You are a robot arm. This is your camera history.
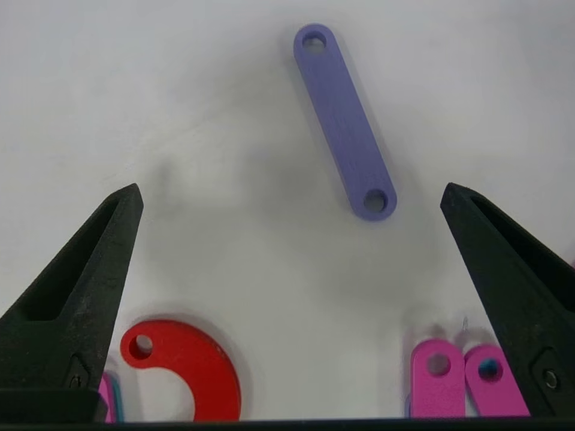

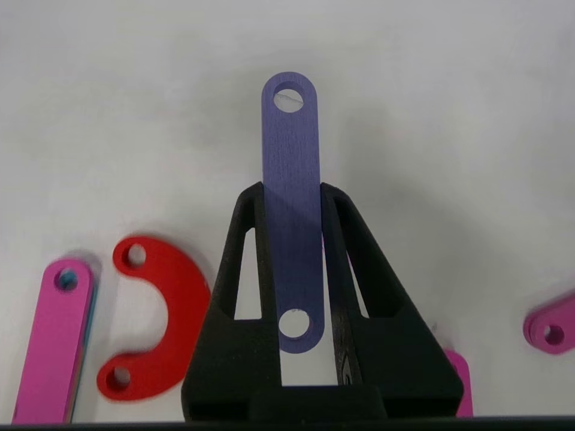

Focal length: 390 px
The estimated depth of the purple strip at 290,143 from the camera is 12.4 cm.
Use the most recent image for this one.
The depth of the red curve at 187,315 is 16.0 cm.
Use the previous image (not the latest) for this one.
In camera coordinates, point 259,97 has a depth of 16.9 cm.
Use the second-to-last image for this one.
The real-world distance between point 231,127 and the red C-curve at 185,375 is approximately 10.6 cm.
